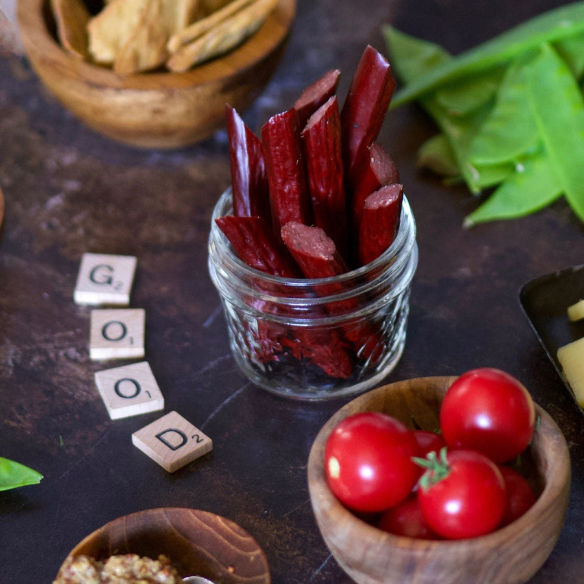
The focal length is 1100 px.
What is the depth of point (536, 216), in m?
0.467
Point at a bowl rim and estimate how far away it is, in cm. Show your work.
Position in the image: (424, 545)
Edge pixels: (307, 471), (568, 486)
Apparent size = √((568 − 307)² + (486 − 471)²) = 261 px
Actual size ≈ 7.4 cm
Depth = focal length × actual size / apparent size = 1100 × 7.4 / 261 = 31.2 cm
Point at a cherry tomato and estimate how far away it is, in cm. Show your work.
Position in the image: (371, 461)
Edge pixels: (370, 412), (371, 512)
Apparent size = √((371 − 370)² + (512 − 412)²) = 100 px
Actual size ≈ 2.9 cm
Depth = focal length × actual size / apparent size = 1100 × 2.9 / 100 = 31.9 cm
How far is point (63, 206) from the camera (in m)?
0.485
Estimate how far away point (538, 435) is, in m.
0.327
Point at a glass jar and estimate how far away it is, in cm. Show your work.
Position in the image: (315, 318)
Edge pixels: (226, 316), (407, 318)
Apparent size = √((407 − 226)² + (318 − 316)²) = 181 px
Actual size ≈ 6.3 cm
Depth = focal length × actual size / apparent size = 1100 × 6.3 / 181 = 38.3 cm
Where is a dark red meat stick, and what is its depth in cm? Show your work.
Position in the image: (326, 172)
Edge pixels: (321, 106), (342, 254)
Apparent size = √((342 − 321)² + (254 − 106)²) = 149 px
Actual size ≈ 5.1 cm
Depth = focal length × actual size / apparent size = 1100 × 5.1 / 149 = 37.7 cm
